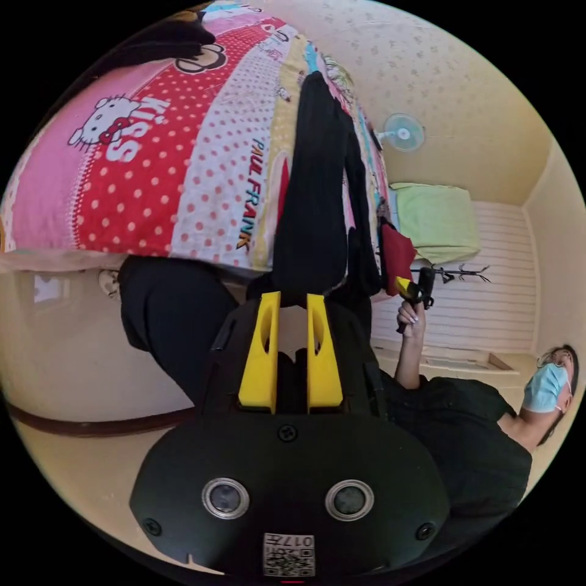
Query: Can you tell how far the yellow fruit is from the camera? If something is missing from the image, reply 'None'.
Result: None
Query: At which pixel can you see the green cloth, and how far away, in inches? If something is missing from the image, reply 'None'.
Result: (436, 220), 70.3 inches
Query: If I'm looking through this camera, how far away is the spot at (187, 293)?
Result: It's about 7.7 inches away.
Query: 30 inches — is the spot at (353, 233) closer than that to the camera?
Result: yes
